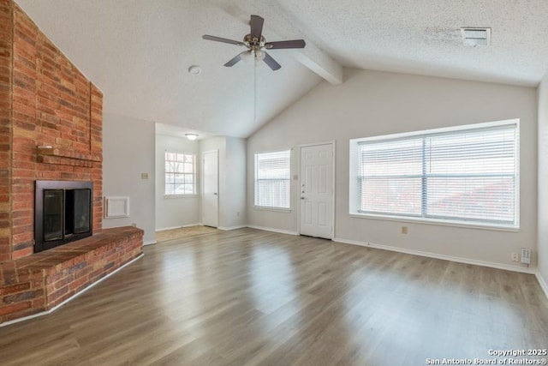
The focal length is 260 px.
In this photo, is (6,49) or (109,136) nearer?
(6,49)

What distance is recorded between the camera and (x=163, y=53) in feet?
12.3

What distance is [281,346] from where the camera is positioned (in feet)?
6.31

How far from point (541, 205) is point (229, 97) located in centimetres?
506

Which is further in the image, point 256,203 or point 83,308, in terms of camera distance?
point 256,203

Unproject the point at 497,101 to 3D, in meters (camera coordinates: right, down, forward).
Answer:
(3.17, -1.16, 3.68)

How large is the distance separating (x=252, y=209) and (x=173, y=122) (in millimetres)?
3012

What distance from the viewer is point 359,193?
5.34 m

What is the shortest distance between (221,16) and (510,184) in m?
4.75

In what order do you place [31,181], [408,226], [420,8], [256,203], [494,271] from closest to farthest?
[420,8]
[31,181]
[494,271]
[408,226]
[256,203]

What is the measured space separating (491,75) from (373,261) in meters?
3.01

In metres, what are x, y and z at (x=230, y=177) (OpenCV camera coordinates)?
(-1.14, -0.14, 6.82)

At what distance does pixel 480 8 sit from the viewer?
2055 mm

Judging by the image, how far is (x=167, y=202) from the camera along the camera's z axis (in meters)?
6.76

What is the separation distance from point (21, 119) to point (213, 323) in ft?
9.31

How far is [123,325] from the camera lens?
2215 mm

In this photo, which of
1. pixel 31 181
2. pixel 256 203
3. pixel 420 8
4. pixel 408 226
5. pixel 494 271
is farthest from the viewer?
pixel 256 203

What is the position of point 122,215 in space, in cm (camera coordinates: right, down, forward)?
(-276, 59, 471)

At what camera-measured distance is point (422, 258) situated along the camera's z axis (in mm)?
4184

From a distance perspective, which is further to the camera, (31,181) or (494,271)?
(494,271)

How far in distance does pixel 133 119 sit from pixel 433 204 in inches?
221

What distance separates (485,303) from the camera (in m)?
2.65

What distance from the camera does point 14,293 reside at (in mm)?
2279
